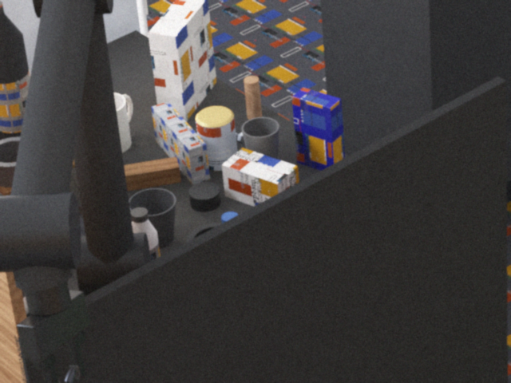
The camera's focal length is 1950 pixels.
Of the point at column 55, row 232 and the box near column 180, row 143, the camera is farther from the box near column 180, row 143.
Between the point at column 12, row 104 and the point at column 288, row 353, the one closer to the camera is the point at column 288, row 353.
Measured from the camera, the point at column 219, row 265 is 306 cm away.
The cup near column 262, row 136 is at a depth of 377 cm.
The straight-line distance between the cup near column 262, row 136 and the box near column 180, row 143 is 16 cm.
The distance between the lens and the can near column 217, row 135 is 374 cm.
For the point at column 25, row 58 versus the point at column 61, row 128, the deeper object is the point at column 25, row 58.
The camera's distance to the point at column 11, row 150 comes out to 373 cm.
